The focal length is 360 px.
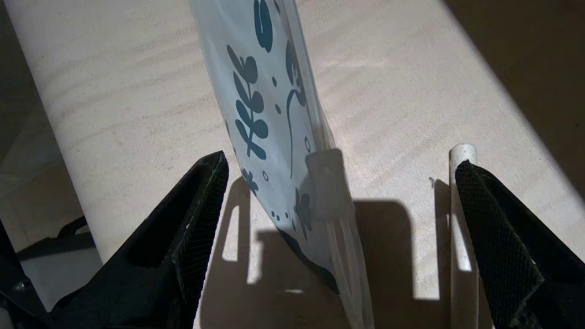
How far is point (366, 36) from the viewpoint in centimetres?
17.4

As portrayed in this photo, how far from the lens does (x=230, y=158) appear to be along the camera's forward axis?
0.550 feet

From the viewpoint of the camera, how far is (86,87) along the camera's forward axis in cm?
18.7

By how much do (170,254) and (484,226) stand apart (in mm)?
79

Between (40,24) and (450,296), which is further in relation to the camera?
(40,24)

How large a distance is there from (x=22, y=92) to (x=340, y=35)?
1.258m

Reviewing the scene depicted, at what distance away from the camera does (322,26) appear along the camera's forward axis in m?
0.178

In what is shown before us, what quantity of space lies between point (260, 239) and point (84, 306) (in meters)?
0.095

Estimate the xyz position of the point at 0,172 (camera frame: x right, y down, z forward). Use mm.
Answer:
(-851, 25, 1084)

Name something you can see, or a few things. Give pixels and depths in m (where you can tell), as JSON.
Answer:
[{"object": "bag", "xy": [278, 144]}, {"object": "toothbrush", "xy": [462, 243], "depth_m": 0.145}]

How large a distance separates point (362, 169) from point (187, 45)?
0.108 m

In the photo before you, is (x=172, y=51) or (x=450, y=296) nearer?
(x=450, y=296)

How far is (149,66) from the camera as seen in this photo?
0.605ft

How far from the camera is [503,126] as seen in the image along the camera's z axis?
0.507 feet

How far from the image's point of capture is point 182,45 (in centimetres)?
18.5

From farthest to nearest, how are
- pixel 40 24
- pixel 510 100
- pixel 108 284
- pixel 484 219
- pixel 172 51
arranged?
pixel 40 24
pixel 172 51
pixel 510 100
pixel 484 219
pixel 108 284

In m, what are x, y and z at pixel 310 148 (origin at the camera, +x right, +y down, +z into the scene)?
(0.009, -0.007, 0.162)

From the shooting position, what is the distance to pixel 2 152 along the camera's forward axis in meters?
1.100
